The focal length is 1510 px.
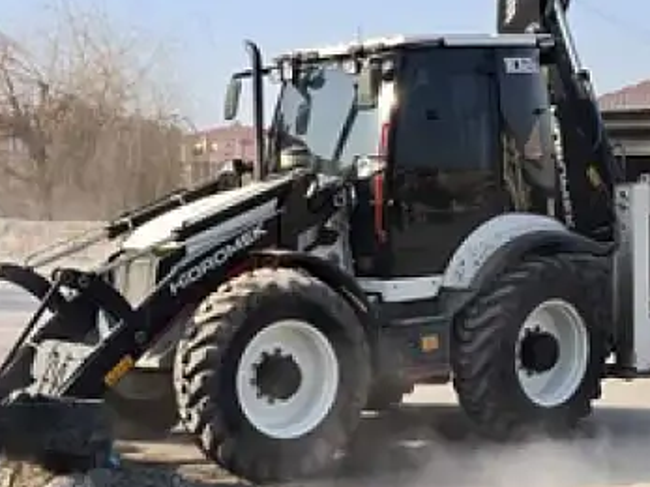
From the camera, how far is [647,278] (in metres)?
11.6

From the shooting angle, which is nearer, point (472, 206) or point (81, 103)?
point (472, 206)

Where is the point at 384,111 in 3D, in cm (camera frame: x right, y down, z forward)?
(39, -88, 1040)

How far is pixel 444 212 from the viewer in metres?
10.5

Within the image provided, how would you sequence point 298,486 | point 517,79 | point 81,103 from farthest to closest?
point 81,103, point 517,79, point 298,486

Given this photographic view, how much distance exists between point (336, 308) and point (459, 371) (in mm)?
1324

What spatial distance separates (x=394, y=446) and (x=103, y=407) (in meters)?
2.86

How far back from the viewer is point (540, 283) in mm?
10548

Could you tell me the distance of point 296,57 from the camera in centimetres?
1120

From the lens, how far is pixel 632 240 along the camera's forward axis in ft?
37.7

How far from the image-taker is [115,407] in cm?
1011

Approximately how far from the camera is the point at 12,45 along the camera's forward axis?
55508 millimetres

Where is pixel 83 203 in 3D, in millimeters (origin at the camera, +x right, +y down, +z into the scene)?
(-8548, -1464, 53168)

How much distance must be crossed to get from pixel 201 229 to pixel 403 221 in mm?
1436

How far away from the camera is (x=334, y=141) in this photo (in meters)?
10.8

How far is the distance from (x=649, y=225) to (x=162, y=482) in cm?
472

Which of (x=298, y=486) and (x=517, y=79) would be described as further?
(x=517, y=79)

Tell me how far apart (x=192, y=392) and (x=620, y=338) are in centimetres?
386

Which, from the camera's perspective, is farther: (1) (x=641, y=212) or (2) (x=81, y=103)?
(2) (x=81, y=103)

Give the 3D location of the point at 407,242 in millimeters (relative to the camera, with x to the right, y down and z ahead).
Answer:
(539, 0, 10328)

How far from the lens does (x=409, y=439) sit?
36.1 ft

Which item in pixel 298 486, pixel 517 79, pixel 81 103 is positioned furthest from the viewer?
pixel 81 103

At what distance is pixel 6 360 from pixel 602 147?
4813mm
